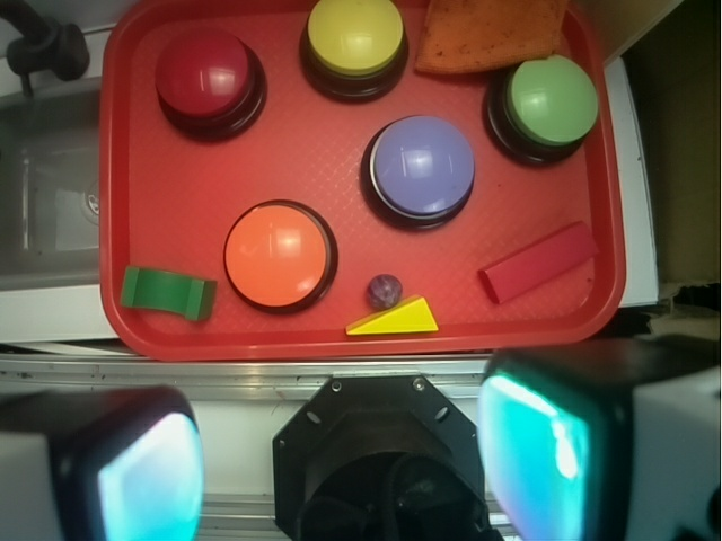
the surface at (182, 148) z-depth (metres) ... 0.294
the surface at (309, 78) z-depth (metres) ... 0.289
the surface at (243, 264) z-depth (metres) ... 0.258
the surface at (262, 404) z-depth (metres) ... 0.285
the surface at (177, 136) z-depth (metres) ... 0.294
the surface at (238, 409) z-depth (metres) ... 0.285
